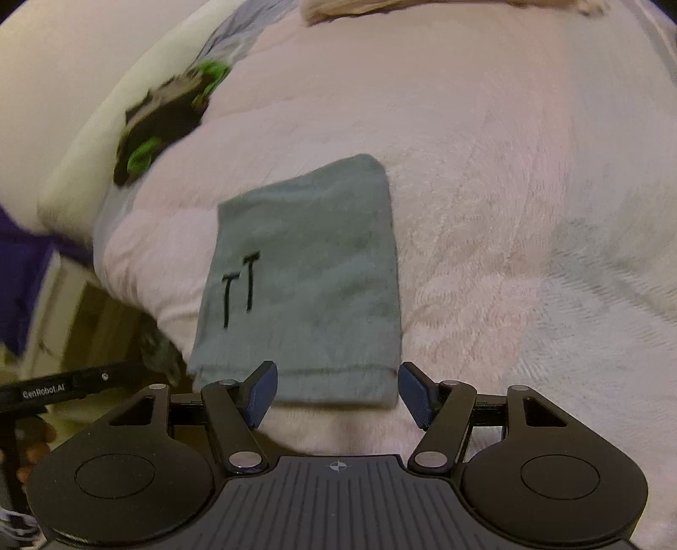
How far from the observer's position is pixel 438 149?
292 millimetres

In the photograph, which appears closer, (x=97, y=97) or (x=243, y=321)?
(x=243, y=321)

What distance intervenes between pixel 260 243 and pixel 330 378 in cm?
16.9

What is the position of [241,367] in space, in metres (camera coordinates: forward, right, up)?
(0.283, -0.084, -0.078)

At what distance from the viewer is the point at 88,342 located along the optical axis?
0.925 m

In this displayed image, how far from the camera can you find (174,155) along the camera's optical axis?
0.642m

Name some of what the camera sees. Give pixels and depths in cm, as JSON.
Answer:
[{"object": "bed", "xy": [508, 191], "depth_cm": 24.1}]

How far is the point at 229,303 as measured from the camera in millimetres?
324

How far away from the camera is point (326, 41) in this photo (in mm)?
527

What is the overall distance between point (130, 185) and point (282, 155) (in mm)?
632

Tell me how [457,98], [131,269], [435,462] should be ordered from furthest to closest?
[131,269], [457,98], [435,462]

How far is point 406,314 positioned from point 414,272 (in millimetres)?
38

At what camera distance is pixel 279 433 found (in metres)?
0.253

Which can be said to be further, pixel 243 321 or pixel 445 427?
pixel 243 321

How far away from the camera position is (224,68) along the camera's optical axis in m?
0.765

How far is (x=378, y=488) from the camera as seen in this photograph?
0.160 ft

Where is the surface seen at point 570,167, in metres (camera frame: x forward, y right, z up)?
(0.215, 0.227, 0.111)

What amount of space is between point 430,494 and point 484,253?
229 mm
